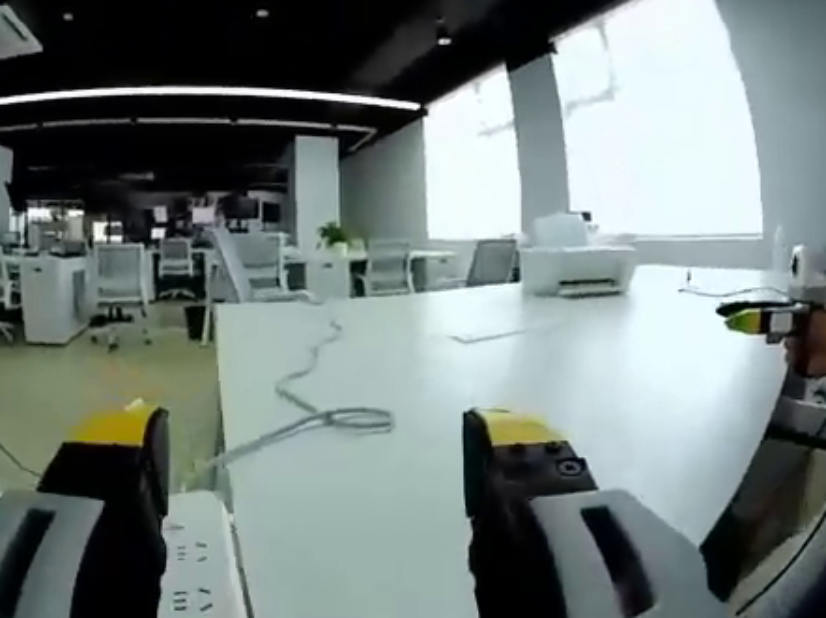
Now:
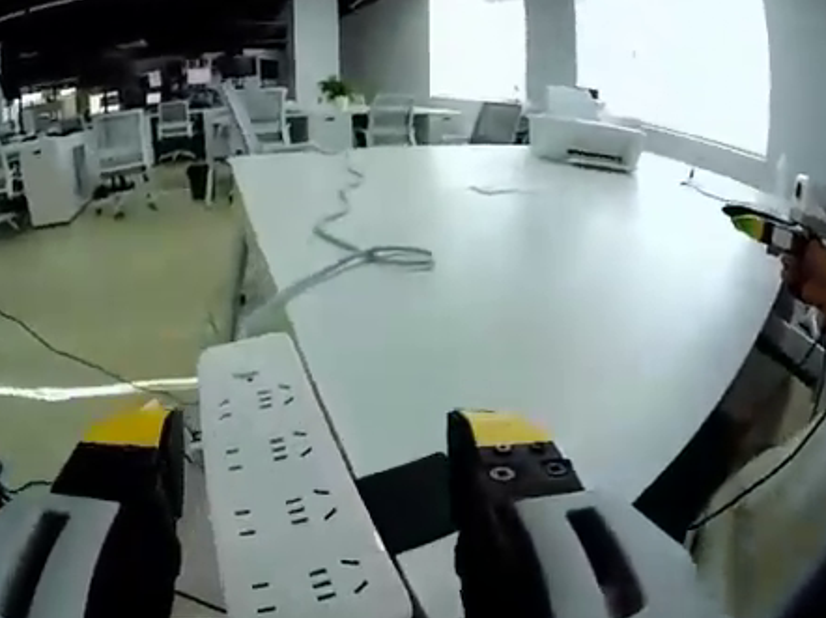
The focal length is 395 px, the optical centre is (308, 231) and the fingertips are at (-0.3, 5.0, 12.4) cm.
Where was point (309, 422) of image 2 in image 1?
[215, 583]
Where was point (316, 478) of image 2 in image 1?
out of view
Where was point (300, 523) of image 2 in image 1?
out of view
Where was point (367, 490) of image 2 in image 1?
out of view
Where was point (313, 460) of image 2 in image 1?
[209, 615]
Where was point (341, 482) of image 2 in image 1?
out of view
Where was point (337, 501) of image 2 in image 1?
out of view
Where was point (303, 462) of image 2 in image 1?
[200, 615]
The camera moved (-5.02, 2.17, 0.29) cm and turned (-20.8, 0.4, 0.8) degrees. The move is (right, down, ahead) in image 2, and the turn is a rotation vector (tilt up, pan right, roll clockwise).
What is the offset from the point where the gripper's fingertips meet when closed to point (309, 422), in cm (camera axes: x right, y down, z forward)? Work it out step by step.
Match in image 1: (215, 583)
Lens distortion: too large to triangulate
Depth by eye ≈ 20.3 cm
Right of the camera ≈ 0.0 cm
Down from the camera ≈ 10.7 cm
From the fingertips = (right, down, depth) - fingertips = (0.0, 10.7, 20.3) - (-0.3, 5.0, 12.4) = (0.3, 5.7, 7.9) cm
Is that point where the fingertips would close? no
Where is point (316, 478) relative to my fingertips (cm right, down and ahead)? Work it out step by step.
Match in image 1: out of view, so can't triangulate
Depth by eye ≈ 16.6 cm
Right of the camera ≈ 0.4 cm
Down from the camera ≈ 12.1 cm
From the fingertips = (right, down, depth) - fingertips = (0.4, 12.1, 16.6) - (-0.3, 5.0, 12.4) = (0.7, 7.1, 4.2) cm
Is that point where the fingertips would close? no
